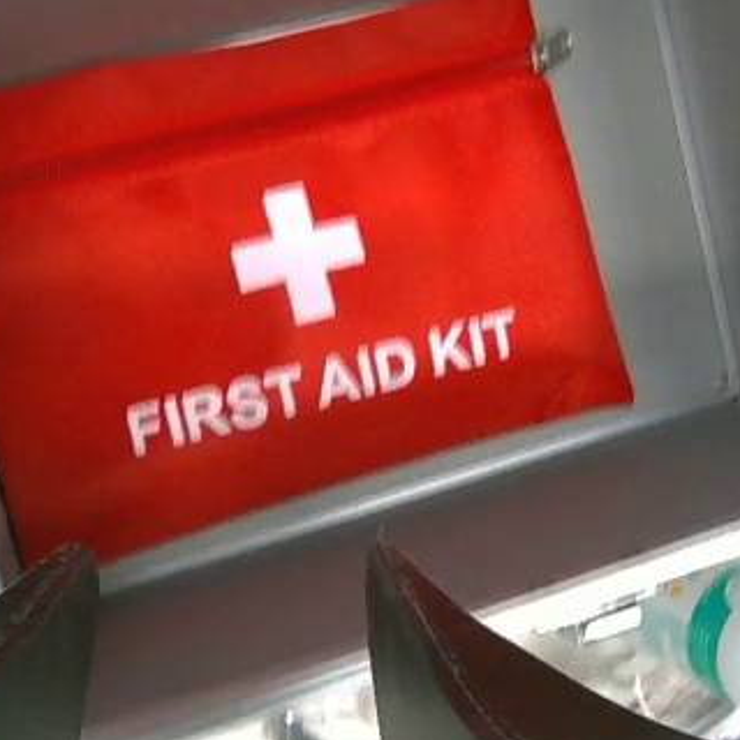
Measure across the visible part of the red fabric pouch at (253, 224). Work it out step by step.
Actual span ≈ 12.7 cm
Endpoints: (208, 51), (322, 487)
Apparent span = √((322 - 208)² + (487 - 51)²) = 451 px
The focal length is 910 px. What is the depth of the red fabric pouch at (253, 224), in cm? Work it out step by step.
Distance from the camera = focal length × actual span / apparent span = 910 × 12.7 / 451 = 25.6 cm
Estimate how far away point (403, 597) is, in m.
0.117
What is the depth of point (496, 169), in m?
0.263
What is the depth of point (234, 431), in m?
0.255
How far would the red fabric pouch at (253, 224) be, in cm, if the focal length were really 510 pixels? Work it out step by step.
Distance from the camera = focal length × actual span / apparent span = 510 × 12.7 / 451 = 14.4 cm
